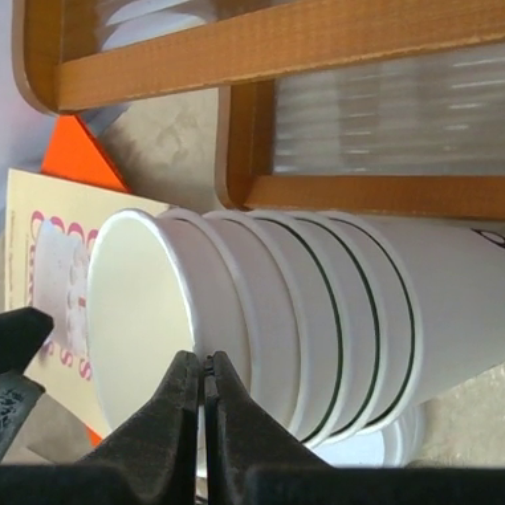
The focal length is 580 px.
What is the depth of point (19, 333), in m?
0.247
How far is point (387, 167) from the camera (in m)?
0.321
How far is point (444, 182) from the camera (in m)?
0.278
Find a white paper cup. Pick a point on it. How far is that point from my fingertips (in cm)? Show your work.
Where the fingertips would meet: pixel (201, 362), depth ~ 15.0 cm
White paper cup: pixel (249, 261), depth ~ 16.5 cm
Ahead = object depth - fingertip depth = 16.5 - 15.0 = 1.5 cm
Right of the fingertips ~ 1.3 cm
Down from the fingertips ~ -2.7 cm
Distance = sqrt(ahead**2 + right**2 + down**2) = sqrt(1.5**2 + 1.3**2 + (-2.7)**2) = 3.4 cm
